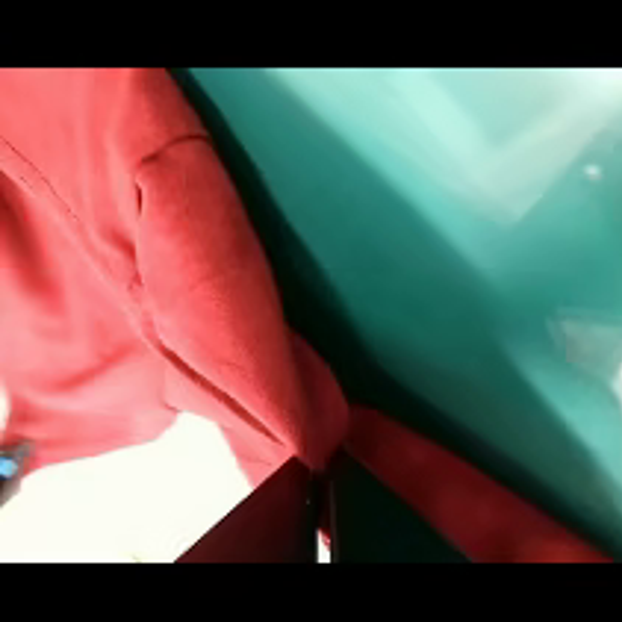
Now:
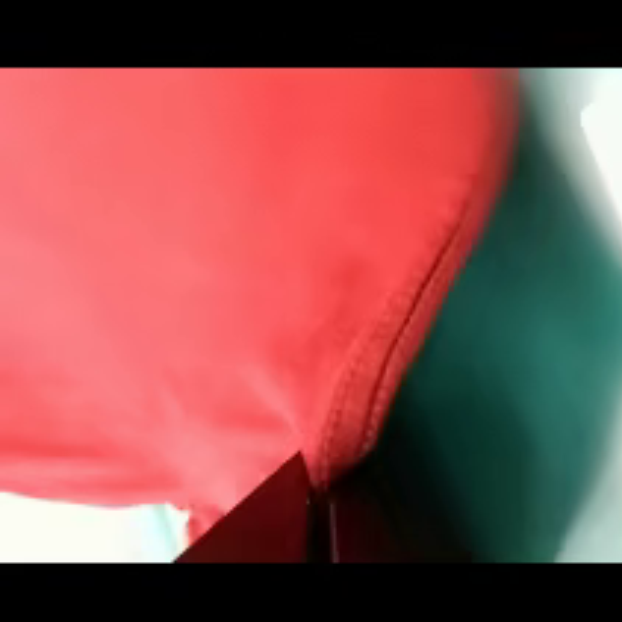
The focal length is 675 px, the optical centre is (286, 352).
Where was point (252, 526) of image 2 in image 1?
on the gripper
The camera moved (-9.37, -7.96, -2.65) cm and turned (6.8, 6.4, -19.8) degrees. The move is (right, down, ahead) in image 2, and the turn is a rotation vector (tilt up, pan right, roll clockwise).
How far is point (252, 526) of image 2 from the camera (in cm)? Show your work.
Match in image 1: it moves with the camera, so can't triangulate
Depth ≈ 11.9 cm
